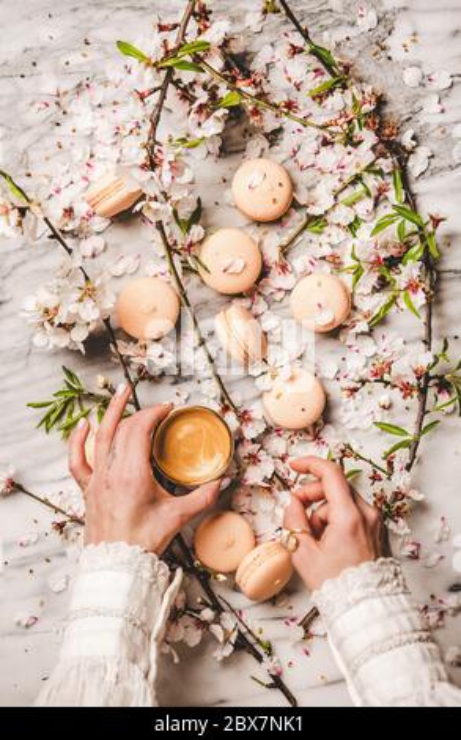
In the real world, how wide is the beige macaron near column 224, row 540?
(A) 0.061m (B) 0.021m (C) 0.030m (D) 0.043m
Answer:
(D)
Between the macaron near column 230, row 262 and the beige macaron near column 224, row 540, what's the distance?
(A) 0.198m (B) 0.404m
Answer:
(A)
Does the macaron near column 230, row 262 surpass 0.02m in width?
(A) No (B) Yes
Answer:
(B)
